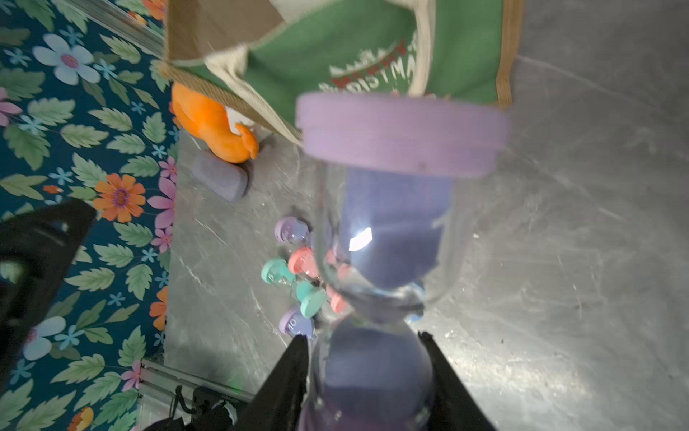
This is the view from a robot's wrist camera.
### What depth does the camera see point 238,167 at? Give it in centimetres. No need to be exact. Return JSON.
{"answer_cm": 45}

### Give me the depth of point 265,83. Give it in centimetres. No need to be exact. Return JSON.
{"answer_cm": 17}

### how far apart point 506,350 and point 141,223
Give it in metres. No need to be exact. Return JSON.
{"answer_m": 0.77}

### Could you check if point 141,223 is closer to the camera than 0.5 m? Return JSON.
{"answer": false}

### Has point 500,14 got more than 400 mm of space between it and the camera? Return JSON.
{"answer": false}

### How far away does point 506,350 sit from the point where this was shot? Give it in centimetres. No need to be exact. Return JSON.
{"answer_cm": 26}

